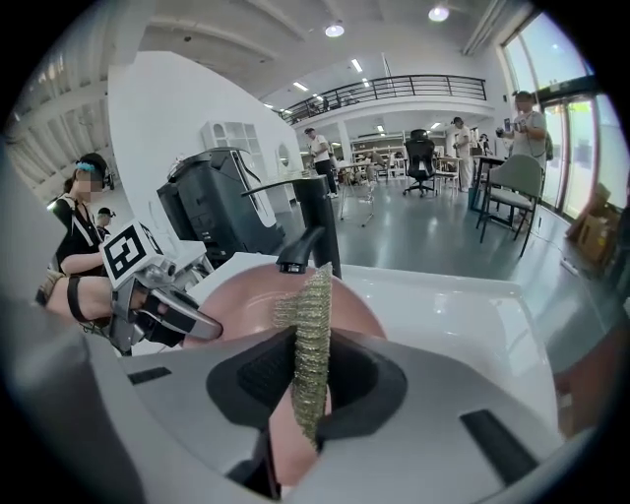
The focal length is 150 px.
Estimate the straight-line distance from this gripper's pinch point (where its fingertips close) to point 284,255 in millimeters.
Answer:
59

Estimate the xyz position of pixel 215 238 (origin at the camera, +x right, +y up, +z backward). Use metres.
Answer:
(-0.783, 0.134, -1.086)

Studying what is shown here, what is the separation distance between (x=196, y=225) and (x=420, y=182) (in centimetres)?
356.4

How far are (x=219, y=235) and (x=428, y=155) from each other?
3.166 meters

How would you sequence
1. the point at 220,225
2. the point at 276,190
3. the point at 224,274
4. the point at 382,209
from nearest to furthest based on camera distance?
the point at 224,274, the point at 220,225, the point at 382,209, the point at 276,190

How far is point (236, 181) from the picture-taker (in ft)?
3.416

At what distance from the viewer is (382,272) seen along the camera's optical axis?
0.816 ft

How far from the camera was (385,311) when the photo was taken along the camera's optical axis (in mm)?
195

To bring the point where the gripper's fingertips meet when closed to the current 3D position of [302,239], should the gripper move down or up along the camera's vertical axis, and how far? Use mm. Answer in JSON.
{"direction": "up", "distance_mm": 68}

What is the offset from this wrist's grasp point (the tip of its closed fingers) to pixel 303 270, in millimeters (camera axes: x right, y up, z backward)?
(1, 40, -21)

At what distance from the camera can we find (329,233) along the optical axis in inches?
7.32

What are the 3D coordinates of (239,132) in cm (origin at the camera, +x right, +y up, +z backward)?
(-120.9, 208.7, -194.3)

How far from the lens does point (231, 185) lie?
1.009 meters

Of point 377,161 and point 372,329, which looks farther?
point 377,161

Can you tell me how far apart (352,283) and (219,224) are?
3.721 feet

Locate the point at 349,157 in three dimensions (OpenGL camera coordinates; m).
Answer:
(1.358, 3.412, -4.510)

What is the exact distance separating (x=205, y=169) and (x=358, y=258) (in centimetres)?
134.6

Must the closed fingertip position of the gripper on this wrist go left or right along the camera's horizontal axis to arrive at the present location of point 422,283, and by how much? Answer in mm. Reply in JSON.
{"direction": "right", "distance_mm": 191}

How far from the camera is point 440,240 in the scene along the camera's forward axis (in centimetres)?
111.9

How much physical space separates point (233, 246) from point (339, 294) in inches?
45.90

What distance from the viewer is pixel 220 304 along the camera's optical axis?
0.180 m

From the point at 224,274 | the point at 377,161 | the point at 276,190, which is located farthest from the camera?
the point at 377,161

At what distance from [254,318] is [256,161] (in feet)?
9.762

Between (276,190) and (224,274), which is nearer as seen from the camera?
(224,274)

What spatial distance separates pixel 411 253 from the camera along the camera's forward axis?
42.64 inches

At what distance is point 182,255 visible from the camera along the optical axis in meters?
0.574

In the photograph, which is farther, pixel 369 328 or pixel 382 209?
pixel 382 209
